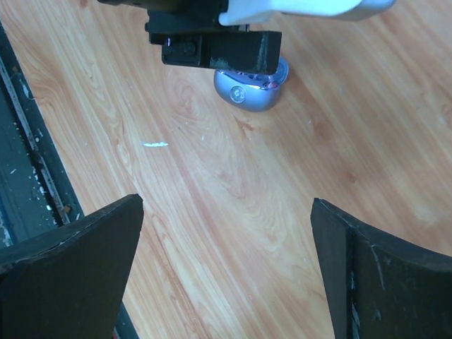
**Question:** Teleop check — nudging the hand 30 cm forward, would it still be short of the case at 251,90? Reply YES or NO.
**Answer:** NO

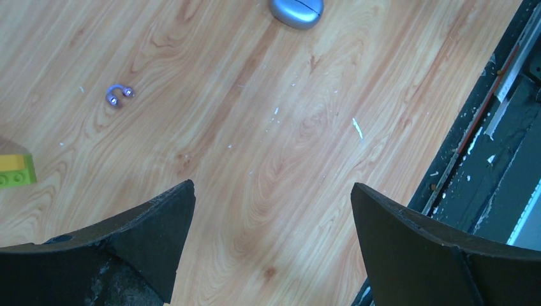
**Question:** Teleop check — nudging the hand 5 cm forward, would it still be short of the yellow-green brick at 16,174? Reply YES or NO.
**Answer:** YES

